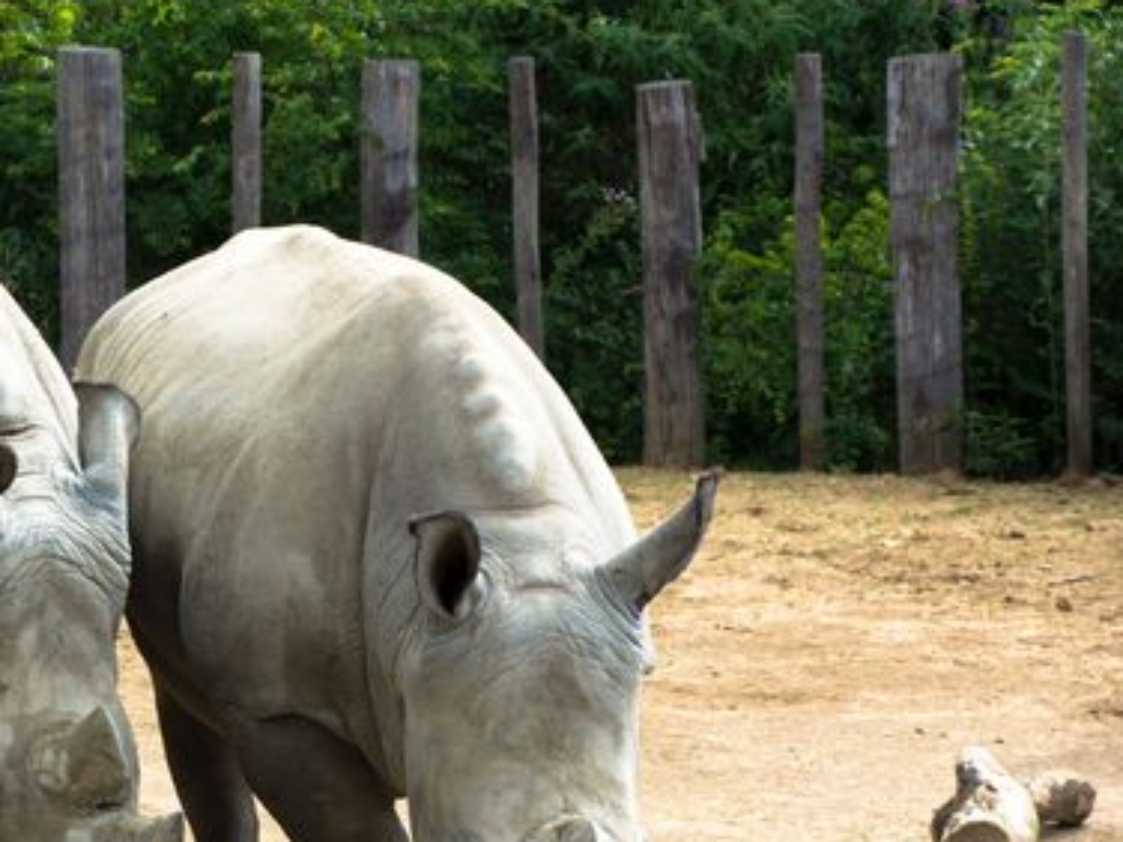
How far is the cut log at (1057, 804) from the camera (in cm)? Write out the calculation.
Edges: (1027, 789), (1097, 789)
Actual span: about 19.1 cm
Apparent span = 1097 - 1027 = 70 px
Focal length: about 6000 px
Depth = focal length * actual span / apparent span = 6000 * 19.1 / 70 = 1637.1 cm
